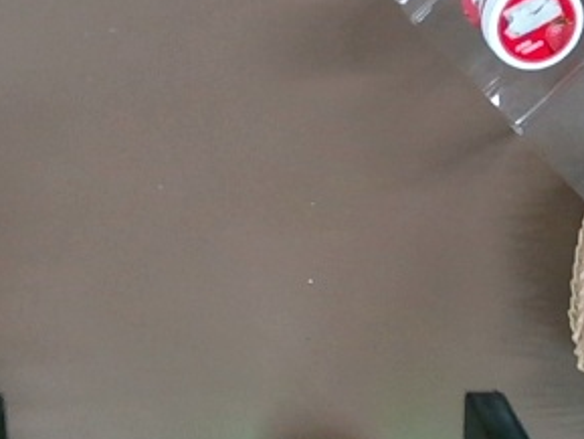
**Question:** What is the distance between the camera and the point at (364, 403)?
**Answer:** 75.9cm.

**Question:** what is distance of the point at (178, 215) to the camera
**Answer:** 66.9cm.

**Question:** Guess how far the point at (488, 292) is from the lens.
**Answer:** 70.6cm.

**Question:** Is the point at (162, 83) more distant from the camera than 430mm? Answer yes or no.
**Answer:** Yes.

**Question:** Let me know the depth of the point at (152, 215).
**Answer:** 67.0cm.

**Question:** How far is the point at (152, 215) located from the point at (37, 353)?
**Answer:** 17.4cm.

